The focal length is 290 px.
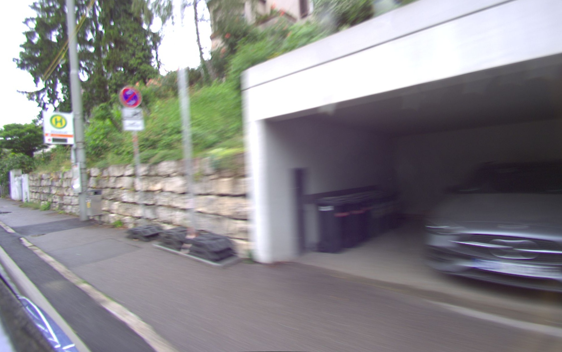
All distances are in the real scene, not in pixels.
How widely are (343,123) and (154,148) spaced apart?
210 inches

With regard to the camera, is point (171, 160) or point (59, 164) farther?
point (59, 164)

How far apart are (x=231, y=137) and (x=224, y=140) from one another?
1.68ft

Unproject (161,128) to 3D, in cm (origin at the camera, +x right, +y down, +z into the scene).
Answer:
(-325, -128, 822)

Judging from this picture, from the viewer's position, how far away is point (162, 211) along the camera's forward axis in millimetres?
6335

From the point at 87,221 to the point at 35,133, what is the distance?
18.8m

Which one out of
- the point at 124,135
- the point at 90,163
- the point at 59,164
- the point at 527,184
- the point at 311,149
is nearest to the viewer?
the point at 527,184

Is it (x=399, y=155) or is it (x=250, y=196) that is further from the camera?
(x=399, y=155)

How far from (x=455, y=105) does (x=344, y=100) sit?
8.76 feet

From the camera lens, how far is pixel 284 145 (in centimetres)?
461

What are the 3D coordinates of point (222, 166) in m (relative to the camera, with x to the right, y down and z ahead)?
(-0.91, -0.14, 4.95)

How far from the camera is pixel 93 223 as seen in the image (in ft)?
27.6

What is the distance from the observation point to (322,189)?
5343mm

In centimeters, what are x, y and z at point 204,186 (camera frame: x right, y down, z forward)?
(-134, 20, 540)

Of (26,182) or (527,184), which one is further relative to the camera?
(26,182)

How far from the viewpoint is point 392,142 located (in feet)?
27.0

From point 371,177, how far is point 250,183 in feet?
12.2

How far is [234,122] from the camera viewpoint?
22.3ft

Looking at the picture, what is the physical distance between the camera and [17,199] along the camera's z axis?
18.6 m

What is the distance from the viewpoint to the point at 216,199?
508 centimetres

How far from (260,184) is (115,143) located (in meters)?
8.35

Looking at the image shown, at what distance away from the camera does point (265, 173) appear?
4.28 meters

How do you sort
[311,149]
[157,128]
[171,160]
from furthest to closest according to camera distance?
[157,128] → [171,160] → [311,149]
